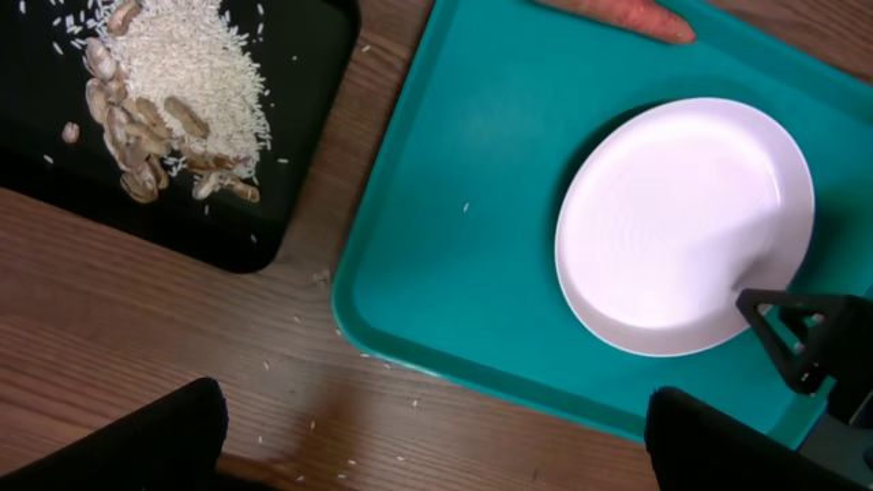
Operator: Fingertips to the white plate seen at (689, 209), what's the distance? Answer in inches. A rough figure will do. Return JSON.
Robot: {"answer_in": 12}
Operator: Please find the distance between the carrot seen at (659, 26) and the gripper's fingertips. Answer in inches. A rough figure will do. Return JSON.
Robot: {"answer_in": 11}
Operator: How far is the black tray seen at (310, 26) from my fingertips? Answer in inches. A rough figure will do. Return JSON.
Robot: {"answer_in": 10}
